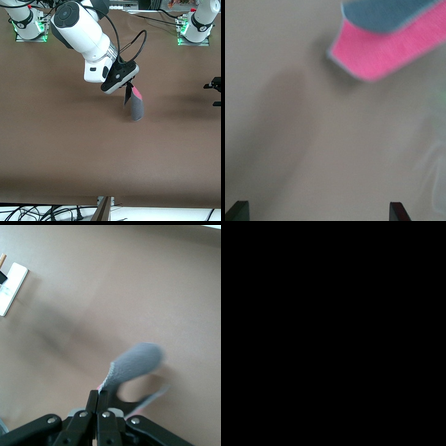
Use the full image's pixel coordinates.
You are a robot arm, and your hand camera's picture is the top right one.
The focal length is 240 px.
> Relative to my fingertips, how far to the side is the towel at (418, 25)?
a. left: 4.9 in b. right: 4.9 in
b
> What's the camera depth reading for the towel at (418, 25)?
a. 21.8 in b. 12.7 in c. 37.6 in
b
